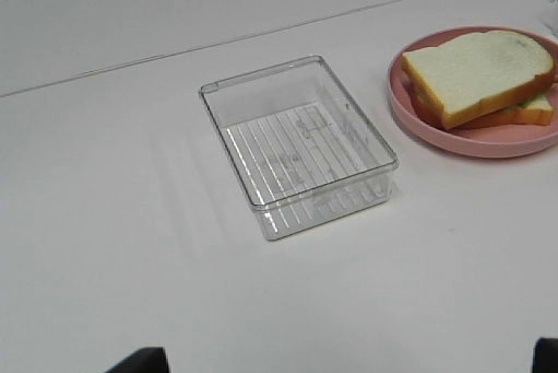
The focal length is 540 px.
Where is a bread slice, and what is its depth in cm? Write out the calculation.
Pixel: (478, 73)
Endpoints: (421, 93), (542, 47)
Size in pixels = sqrt((542 - 421)**2 + (93 - 47)**2) = 129 px
True size ~ 13.6 cm
Depth = focal length * true size / size in pixels = 540 * 13.6 / 129 = 56.9 cm
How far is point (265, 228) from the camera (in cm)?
46.0
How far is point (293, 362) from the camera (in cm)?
39.1
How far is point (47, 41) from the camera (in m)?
0.699
